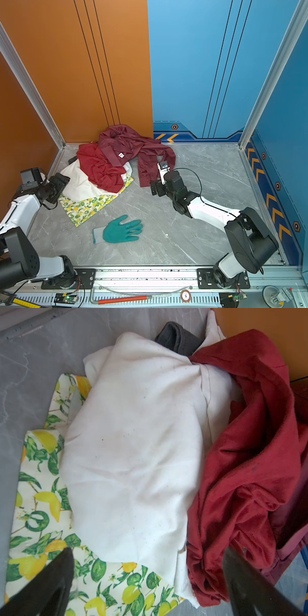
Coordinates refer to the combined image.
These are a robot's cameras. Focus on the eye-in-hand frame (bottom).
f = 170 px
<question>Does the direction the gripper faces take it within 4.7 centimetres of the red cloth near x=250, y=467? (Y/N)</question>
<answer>N.</answer>
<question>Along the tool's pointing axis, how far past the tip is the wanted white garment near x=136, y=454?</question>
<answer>Approximately 4.0 inches.</answer>
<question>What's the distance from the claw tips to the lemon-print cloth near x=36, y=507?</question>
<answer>Approximately 5.0 inches.</answer>
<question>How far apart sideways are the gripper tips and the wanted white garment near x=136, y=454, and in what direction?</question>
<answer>Left by 0.5 inches.</answer>
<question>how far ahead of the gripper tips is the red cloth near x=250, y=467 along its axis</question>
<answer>Approximately 3.4 inches.</answer>
